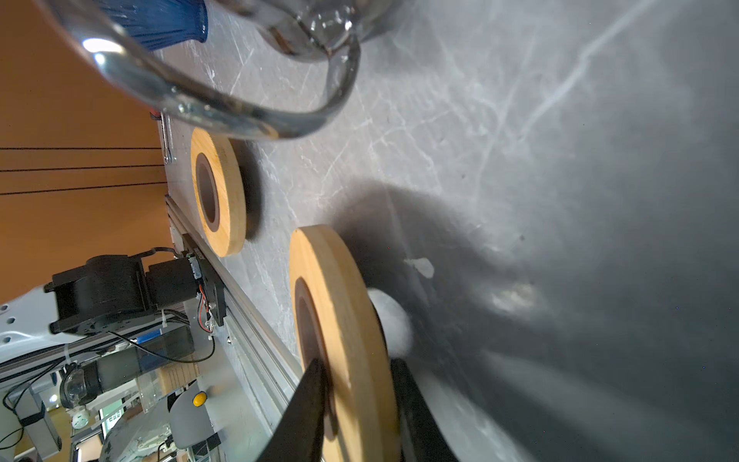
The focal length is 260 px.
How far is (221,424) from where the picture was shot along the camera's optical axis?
55.2 centimetres

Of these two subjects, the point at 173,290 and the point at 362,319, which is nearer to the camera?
the point at 362,319

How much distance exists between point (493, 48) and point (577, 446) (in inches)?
4.12

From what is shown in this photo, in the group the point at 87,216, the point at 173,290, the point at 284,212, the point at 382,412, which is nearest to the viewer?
the point at 382,412

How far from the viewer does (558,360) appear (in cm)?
7.2

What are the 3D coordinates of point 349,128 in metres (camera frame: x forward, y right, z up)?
(0.116, -0.005, 0.040)

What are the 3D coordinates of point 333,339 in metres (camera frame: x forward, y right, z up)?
(0.078, -0.008, -0.032)

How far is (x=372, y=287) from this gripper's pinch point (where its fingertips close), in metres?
0.04

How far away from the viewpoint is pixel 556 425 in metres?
0.07

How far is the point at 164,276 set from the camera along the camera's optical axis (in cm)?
37.5

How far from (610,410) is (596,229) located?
0.142ft

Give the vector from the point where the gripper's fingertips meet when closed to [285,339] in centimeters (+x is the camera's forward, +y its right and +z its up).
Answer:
(12.1, -6.1, -3.9)

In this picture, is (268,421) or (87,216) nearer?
(268,421)

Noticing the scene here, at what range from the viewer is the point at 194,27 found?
0.22m

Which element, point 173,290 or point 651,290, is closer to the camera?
point 651,290

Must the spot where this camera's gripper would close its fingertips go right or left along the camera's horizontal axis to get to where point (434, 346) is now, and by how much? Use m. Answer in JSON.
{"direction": "right", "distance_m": 0.030}

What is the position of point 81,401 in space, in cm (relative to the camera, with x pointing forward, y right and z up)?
(55.1, -59.3, -35.5)

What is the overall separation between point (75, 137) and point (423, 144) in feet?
2.34

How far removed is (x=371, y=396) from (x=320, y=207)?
0.309 feet

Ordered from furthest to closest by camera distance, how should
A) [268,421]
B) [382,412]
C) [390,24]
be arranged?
[268,421] → [390,24] → [382,412]

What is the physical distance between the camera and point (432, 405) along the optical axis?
10.9 centimetres

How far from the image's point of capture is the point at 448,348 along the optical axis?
9.7 centimetres

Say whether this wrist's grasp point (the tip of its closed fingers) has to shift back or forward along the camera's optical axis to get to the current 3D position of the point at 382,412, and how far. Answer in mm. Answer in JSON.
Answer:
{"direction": "back", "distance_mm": 24}

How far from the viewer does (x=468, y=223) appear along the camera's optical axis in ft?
0.27

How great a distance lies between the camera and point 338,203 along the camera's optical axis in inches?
5.20

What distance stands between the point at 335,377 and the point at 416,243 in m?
0.05

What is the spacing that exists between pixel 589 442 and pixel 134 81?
131 millimetres
